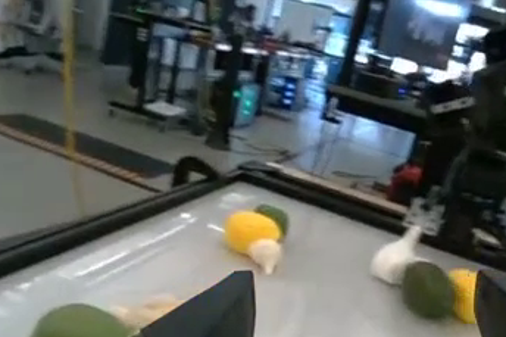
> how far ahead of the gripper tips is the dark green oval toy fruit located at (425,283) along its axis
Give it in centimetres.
Estimated 35.5 centimetres.
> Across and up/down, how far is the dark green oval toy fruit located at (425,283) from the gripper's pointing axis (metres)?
It's 0.100 metres right and 0.183 metres down.
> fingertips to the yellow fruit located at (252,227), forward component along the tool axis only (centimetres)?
Around 40.5 centimetres to go.
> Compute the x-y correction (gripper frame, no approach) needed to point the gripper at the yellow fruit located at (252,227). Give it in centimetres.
Move the gripper 8.8 centimetres left and 14.0 centimetres down.
